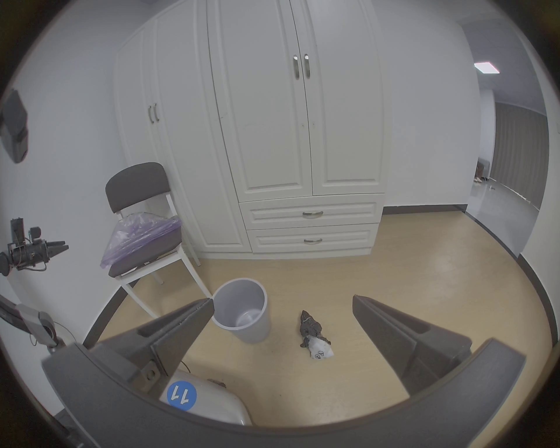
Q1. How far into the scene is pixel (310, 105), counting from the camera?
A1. About 53.3 cm

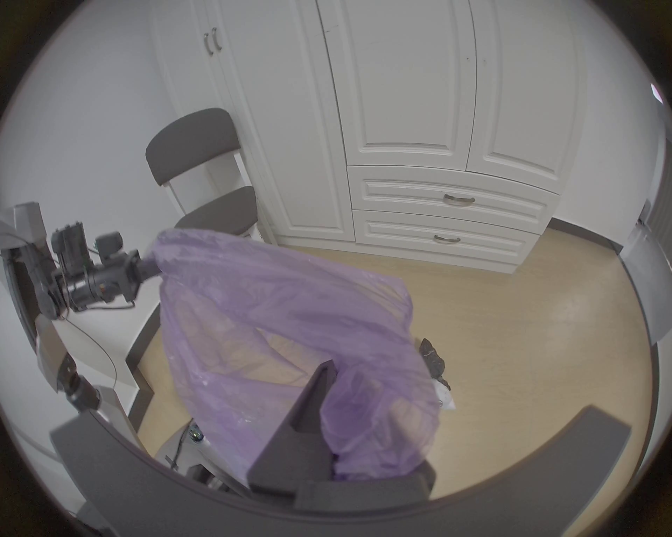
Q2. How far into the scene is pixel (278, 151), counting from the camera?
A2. About 60.5 cm

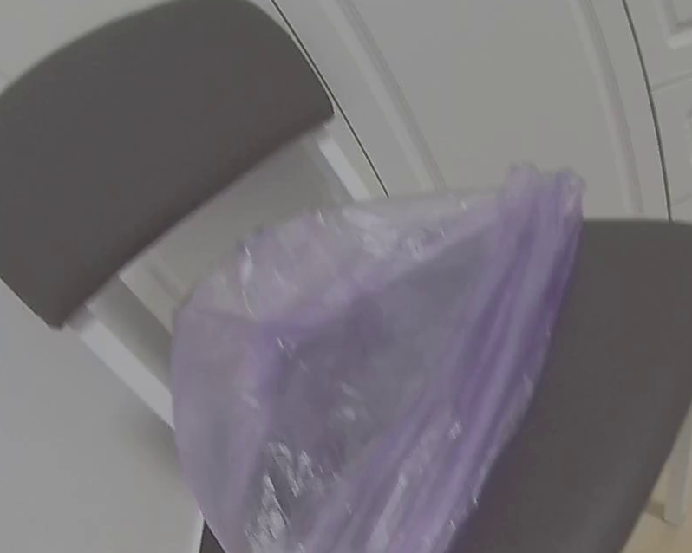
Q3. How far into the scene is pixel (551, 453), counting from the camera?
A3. About 21.5 cm

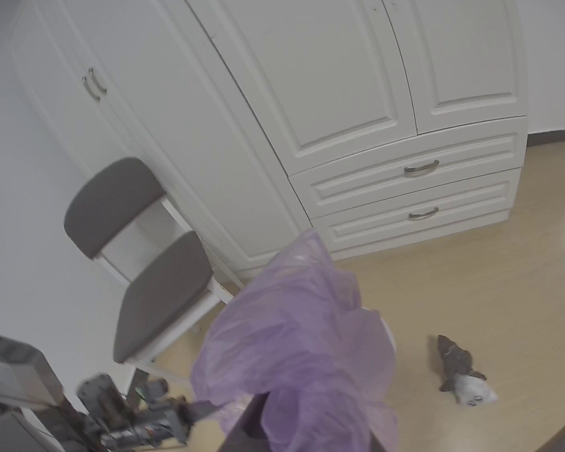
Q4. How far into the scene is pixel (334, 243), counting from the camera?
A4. About 80.8 cm

